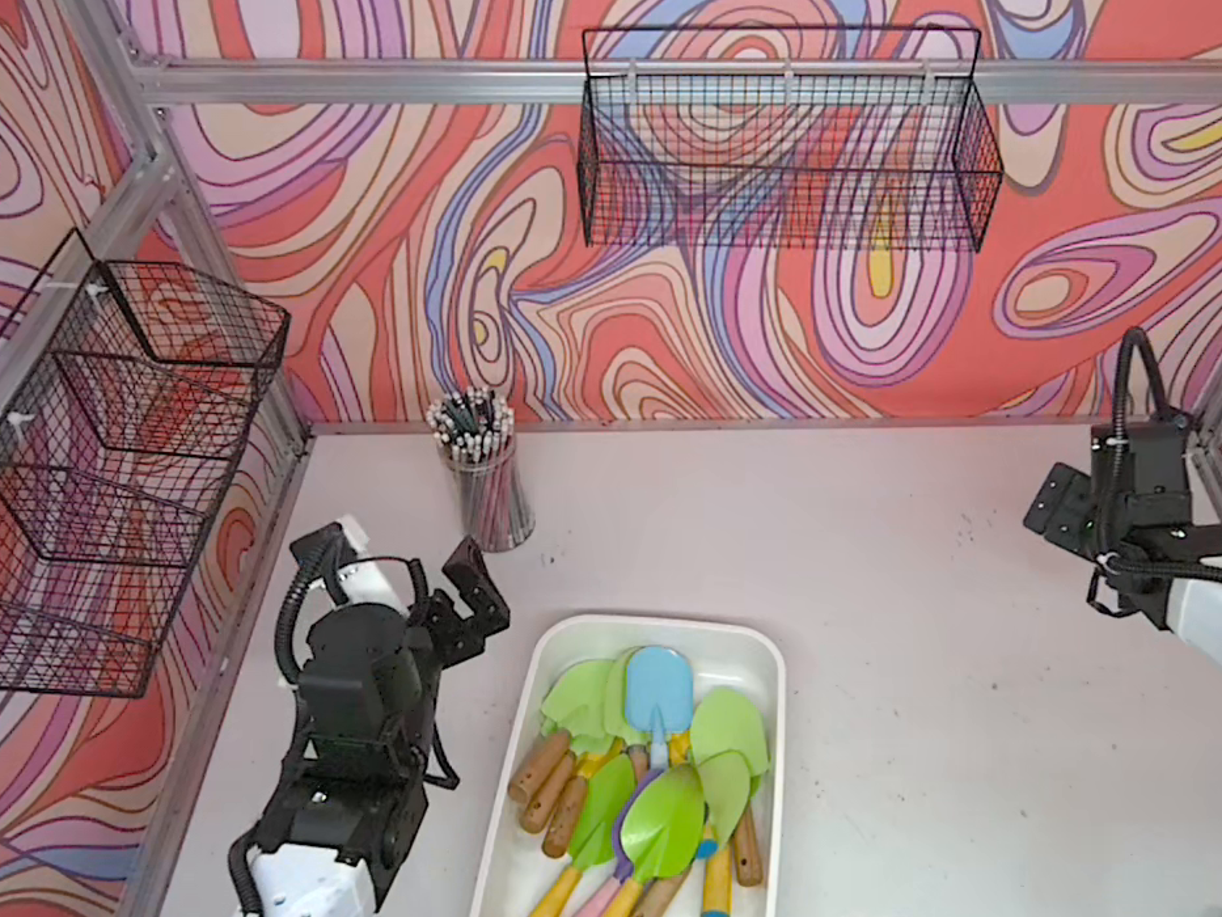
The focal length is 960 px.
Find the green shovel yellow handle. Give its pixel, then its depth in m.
(660, 831), 0.850 m
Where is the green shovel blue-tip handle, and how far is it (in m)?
(726, 790), 0.900 m
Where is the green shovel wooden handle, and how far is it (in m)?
(586, 709), 0.947 m
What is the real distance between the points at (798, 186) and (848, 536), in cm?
39.2
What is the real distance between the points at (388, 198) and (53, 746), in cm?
61.3
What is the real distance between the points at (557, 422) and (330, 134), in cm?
43.7
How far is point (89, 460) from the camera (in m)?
0.82
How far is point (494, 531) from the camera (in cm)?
107.7
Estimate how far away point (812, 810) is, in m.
0.91
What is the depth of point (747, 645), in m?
0.95
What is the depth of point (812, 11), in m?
0.89
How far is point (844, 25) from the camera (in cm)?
90.2
